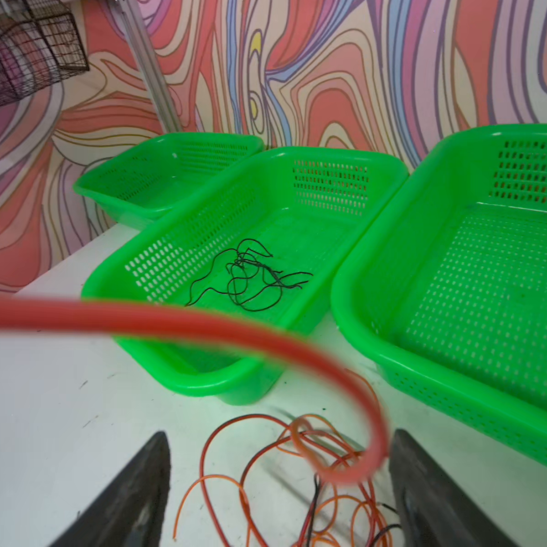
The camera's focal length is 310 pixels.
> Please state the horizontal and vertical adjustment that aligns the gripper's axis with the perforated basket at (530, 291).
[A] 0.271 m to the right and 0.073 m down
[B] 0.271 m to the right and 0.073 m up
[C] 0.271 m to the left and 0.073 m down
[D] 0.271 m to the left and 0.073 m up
A
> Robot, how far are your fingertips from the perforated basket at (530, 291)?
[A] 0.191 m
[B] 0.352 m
B
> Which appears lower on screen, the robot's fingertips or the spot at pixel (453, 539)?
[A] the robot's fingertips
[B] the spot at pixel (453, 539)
B
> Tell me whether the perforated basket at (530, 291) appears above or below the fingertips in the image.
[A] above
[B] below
A
